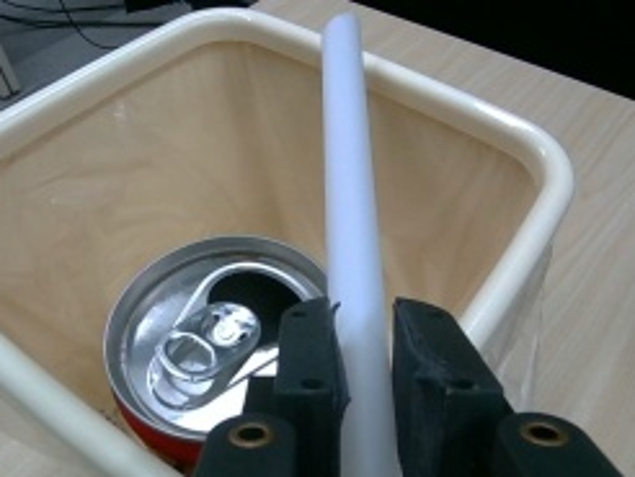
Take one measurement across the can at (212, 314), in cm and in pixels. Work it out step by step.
Actual span ≈ 5.4 cm
Edge pixels: (124, 418), (275, 242)
Span in pixels = sqrt((275 - 124)^2 + (418 - 242)^2) = 232 px
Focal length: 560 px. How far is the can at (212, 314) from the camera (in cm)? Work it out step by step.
Depth = focal length * actual span / span in pixels = 560 * 5.4 / 232 = 13.0 cm
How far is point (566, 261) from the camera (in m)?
0.339
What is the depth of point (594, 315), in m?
0.317
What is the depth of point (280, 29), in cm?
21.0
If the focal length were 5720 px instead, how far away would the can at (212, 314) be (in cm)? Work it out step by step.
Depth = focal length * actual span / span in pixels = 5720 * 5.4 / 232 = 133.1 cm
